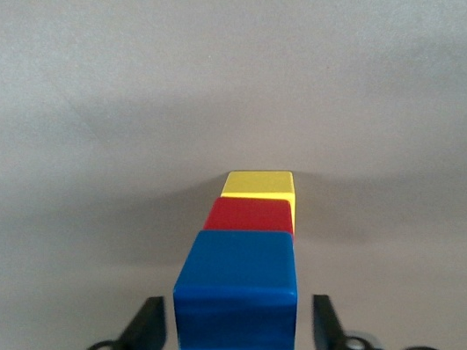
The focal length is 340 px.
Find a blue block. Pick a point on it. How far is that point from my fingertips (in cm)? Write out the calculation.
Where the fingertips would meet: at (238, 308), depth ≈ 16.4 cm
Blue block: at (236, 288), depth ≈ 13.4 cm
Ahead = object depth − fingertip depth = 13.4 − 16.4 = -3.0 cm
Right of the fingertips ≈ 0.1 cm
Down from the fingertips ≈ -1.9 cm
Total distance = √(ahead² + right² + down²) = √((-3.0)² + 0.1² + (-1.9)²) = 3.6 cm
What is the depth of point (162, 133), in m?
0.26
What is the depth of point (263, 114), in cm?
25.1
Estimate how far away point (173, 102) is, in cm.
25.1
